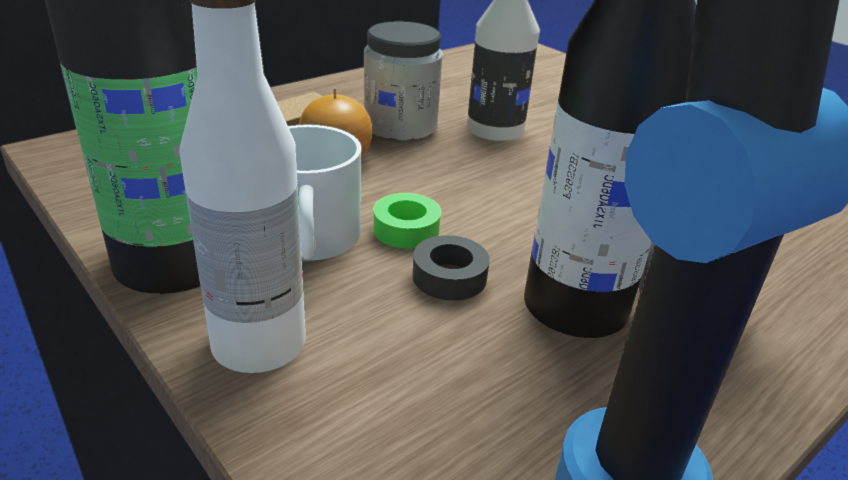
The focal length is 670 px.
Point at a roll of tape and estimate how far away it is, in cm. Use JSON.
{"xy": [450, 279], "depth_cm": 47.2}
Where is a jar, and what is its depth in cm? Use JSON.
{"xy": [402, 80], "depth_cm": 65.1}
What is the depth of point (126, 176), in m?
0.42
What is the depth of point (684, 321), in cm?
26.1
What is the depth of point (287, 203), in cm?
36.5
